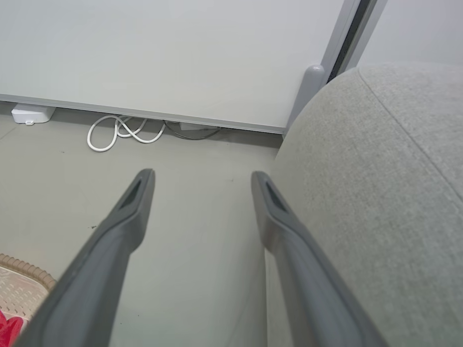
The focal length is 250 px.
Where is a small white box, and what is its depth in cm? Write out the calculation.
Location: (31, 113)
Opposite edges: (11, 112), (50, 117)
Apparent size = sqrt((50 - 11)**2 + (117 - 112)**2) = 39 px
Physical size ~ 10.2 cm
Depth = focal length * physical size / apparent size = 250 * 10.2 / 39 = 65.4 cm
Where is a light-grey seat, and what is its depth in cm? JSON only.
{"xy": [412, 187], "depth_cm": 13.2}
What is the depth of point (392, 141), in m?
0.160
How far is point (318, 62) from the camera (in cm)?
50.9
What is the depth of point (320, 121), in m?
0.241
